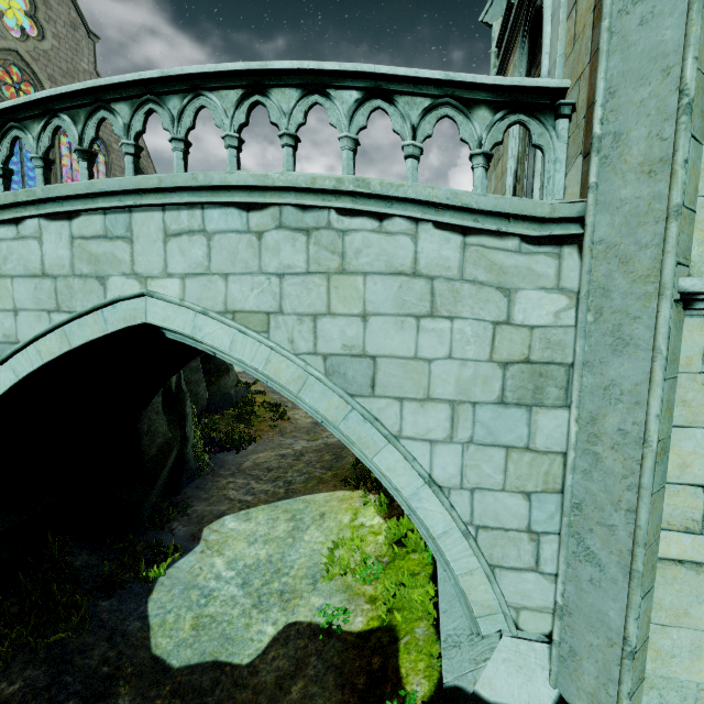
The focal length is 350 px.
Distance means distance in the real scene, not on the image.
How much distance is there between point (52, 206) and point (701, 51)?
6284 millimetres

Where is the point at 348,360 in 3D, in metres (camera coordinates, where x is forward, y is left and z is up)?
(3.72, 0.04, -0.09)

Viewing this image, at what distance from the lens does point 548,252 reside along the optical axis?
3.25 m

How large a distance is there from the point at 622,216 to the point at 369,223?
2085 millimetres

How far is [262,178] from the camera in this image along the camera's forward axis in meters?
3.55

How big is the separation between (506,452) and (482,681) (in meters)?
2.15

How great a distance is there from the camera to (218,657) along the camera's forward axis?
5664 mm

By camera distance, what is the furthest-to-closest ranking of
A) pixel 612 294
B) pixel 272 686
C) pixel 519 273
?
pixel 272 686 → pixel 519 273 → pixel 612 294

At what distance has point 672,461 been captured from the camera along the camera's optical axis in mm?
2975

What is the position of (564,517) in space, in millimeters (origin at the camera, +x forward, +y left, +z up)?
(3092, -1870, -1454)

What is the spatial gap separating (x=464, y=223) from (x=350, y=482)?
337 inches

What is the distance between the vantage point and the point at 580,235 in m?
3.11

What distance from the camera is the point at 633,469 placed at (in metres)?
2.69

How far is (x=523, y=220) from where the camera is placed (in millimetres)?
3162

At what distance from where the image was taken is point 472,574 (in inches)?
144

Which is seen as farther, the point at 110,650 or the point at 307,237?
the point at 110,650

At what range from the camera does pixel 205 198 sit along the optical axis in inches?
148

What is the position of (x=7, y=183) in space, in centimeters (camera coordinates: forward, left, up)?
(470, 461, 226)

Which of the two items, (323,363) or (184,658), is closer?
(323,363)

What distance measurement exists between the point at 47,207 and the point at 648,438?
6.45 metres

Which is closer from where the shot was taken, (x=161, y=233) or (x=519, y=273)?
(x=519, y=273)

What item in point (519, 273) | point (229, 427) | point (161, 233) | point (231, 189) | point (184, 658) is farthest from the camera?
point (229, 427)

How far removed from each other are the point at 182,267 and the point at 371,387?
8.32 ft
